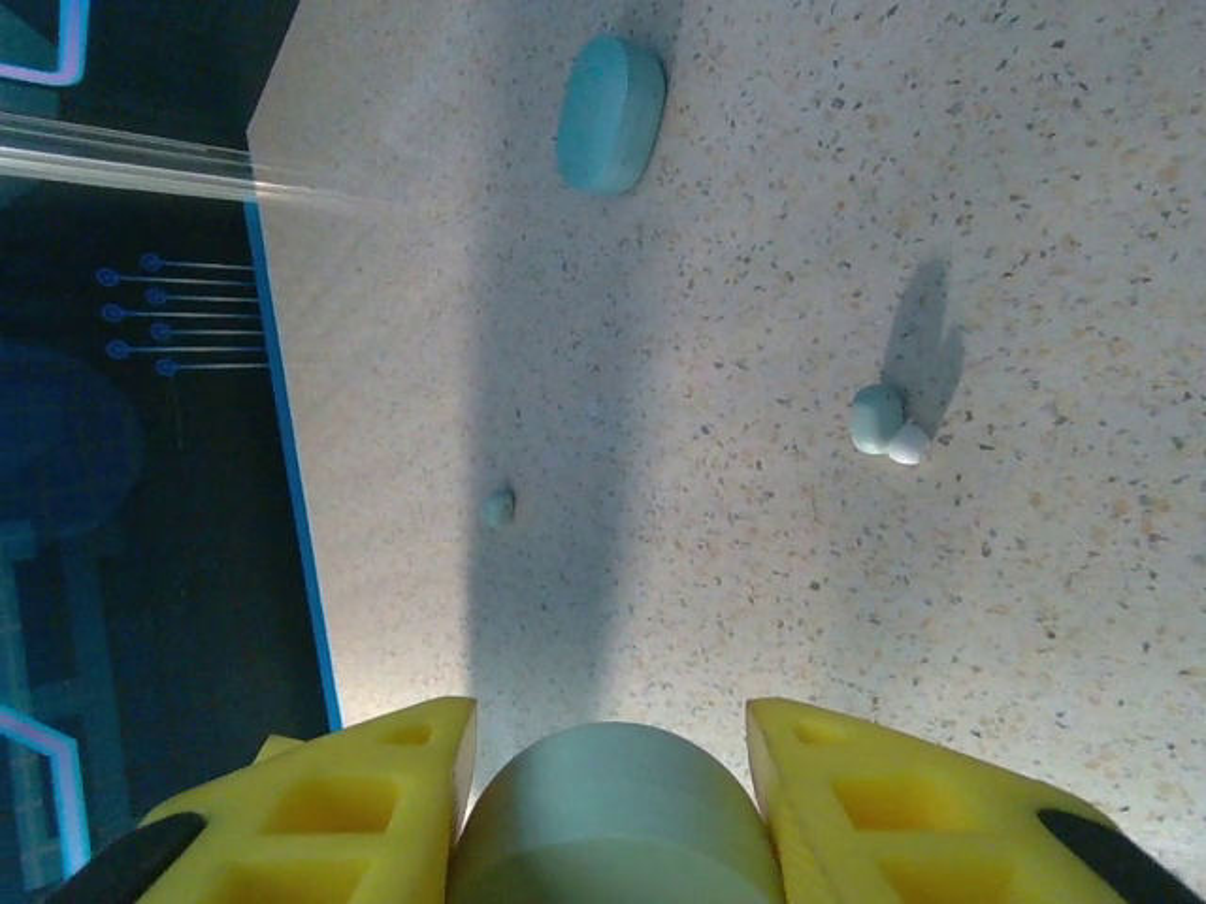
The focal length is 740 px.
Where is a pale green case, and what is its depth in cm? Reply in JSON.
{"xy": [613, 820], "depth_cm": 7.3}
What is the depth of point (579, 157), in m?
0.301
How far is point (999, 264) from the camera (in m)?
0.203
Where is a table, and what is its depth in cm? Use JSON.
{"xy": [1056, 245], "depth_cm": 19.2}
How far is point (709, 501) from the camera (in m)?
0.296
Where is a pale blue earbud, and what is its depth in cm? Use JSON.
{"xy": [880, 424], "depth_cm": 22.2}
